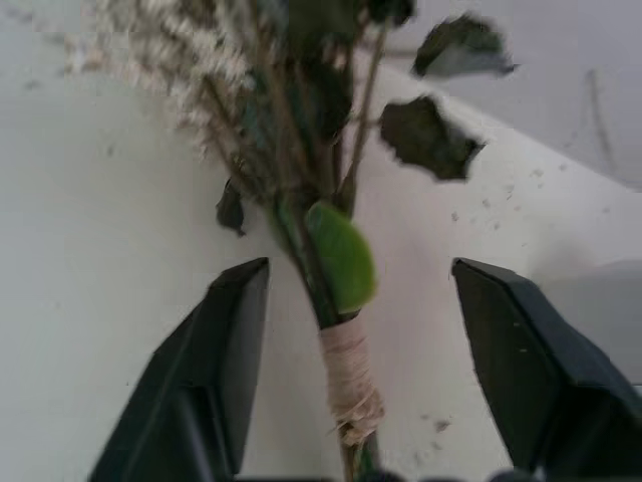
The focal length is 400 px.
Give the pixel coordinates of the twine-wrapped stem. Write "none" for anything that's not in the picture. (x=351, y=376)
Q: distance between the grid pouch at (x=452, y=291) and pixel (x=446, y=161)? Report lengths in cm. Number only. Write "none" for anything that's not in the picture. none
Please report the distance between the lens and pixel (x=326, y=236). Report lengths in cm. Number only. 10.5
